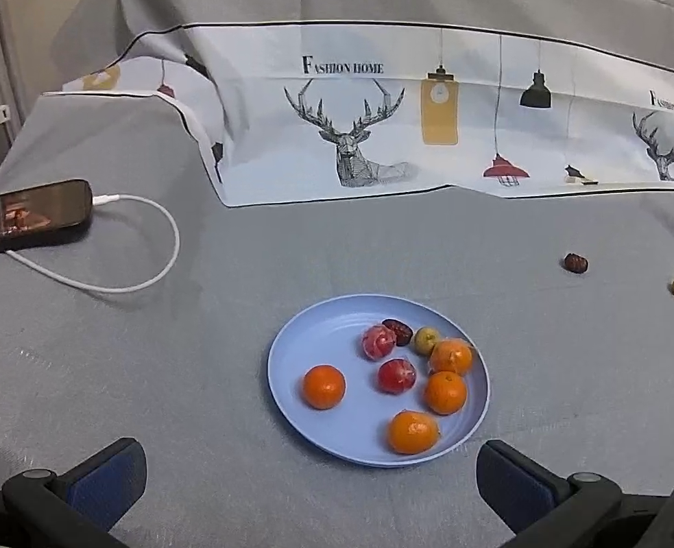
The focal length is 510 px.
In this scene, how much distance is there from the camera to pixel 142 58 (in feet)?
2.235

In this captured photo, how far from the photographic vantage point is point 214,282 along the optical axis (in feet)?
1.714

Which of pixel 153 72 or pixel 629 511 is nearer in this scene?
pixel 629 511

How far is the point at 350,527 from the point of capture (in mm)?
344

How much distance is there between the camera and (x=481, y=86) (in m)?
0.761

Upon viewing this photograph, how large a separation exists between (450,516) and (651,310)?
1.302ft

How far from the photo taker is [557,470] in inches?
15.24

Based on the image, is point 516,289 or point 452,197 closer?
point 516,289

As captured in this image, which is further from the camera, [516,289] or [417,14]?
[417,14]

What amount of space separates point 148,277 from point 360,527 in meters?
0.250

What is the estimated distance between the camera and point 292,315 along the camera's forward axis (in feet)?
1.692

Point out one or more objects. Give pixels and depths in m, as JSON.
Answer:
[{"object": "round blue plate", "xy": [302, 411], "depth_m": 0.418}, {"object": "phone", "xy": [1, 220], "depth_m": 0.335}, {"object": "draped bank", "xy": [398, 123], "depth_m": 0.788}, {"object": "grey cloth", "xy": [55, 357], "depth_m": 0.286}]

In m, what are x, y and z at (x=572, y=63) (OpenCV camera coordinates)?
(0.392, -0.357, 0.736)

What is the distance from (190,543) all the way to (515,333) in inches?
15.29

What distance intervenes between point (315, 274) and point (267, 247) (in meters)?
0.075

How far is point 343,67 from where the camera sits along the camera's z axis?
2.447 feet

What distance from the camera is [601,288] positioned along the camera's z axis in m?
0.583

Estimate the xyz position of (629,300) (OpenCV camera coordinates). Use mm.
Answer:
(370, 26, 568)
